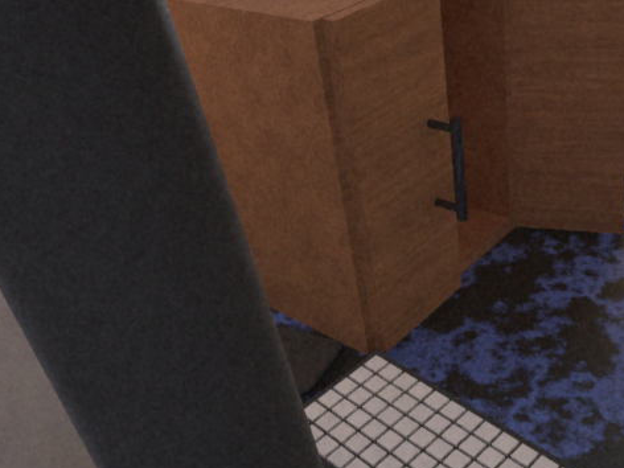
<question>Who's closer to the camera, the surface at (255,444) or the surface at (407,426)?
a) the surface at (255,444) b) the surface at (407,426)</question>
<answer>a</answer>
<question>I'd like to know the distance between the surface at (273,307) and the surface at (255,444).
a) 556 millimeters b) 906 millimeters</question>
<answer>a</answer>
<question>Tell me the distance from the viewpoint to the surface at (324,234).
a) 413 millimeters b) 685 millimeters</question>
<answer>b</answer>
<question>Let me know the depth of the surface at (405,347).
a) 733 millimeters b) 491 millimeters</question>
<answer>a</answer>
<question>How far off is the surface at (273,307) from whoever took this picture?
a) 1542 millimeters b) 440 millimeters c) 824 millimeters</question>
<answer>c</answer>
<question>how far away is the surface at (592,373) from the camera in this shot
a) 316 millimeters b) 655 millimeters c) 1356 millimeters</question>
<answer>b</answer>
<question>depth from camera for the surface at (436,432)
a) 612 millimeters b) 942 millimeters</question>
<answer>a</answer>
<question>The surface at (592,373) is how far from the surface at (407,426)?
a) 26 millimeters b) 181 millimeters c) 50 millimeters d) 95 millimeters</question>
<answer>b</answer>
